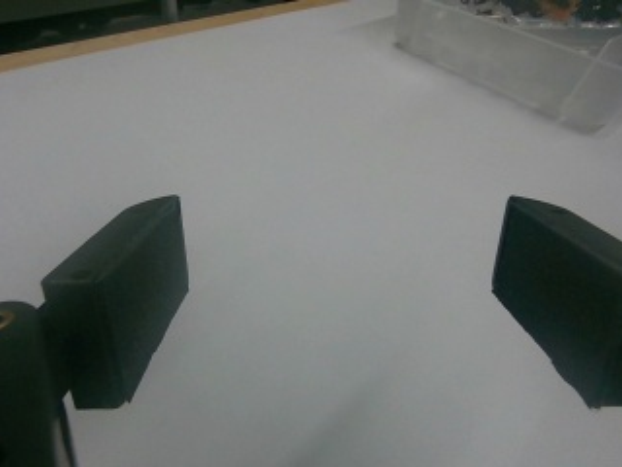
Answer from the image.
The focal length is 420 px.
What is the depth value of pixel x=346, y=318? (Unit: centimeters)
Approximately 18.5cm.
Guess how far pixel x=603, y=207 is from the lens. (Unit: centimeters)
Approximately 26.9cm.
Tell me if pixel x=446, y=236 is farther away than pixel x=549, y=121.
No.
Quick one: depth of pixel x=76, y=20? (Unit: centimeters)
Approximately 182.3cm.
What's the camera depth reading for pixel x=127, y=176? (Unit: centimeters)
Approximately 23.8cm.
